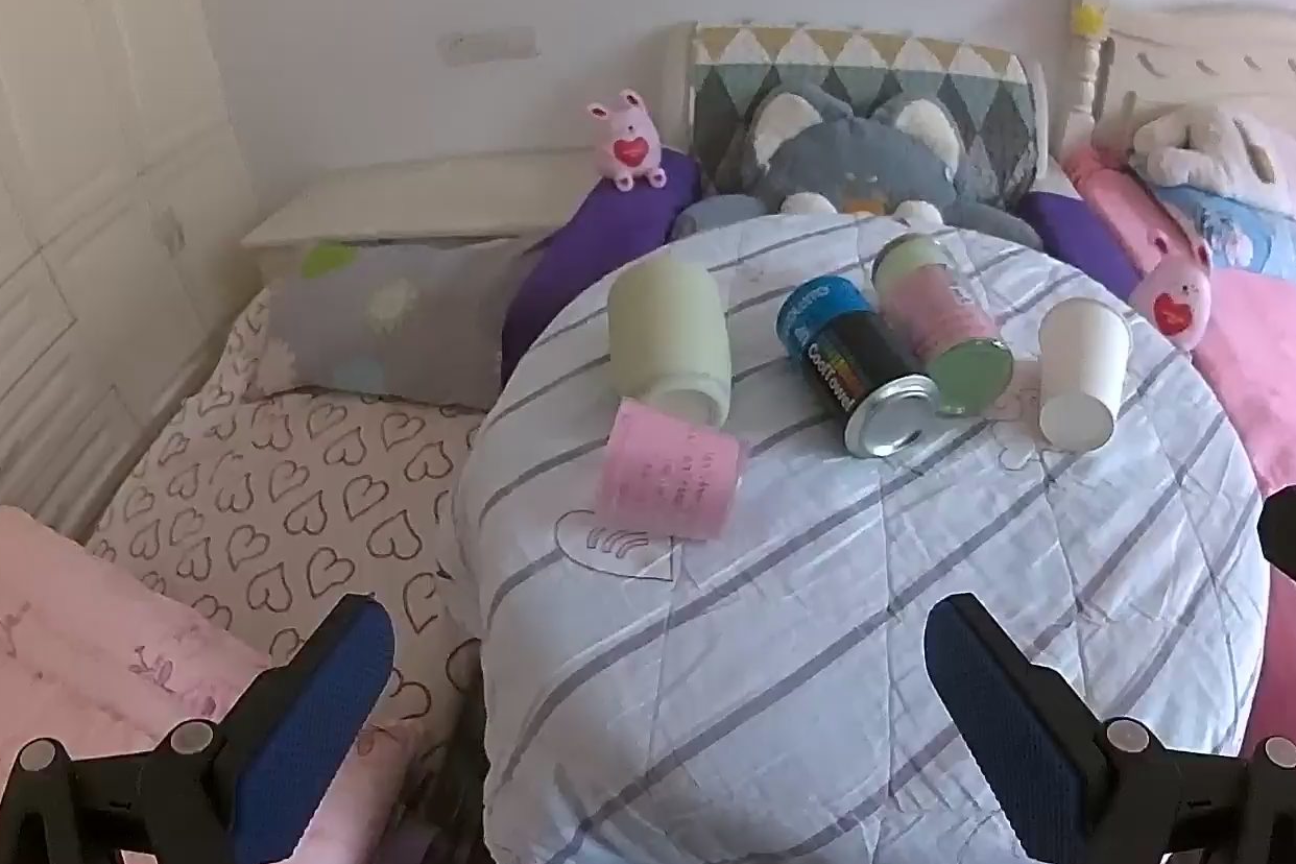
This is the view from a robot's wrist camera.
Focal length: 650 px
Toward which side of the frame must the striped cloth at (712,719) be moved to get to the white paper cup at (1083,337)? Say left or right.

Right

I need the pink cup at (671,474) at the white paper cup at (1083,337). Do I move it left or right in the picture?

Right

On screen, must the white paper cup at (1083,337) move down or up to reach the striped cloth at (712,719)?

Down

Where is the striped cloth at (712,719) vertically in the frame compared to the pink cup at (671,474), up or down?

Down

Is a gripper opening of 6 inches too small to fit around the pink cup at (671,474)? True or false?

False

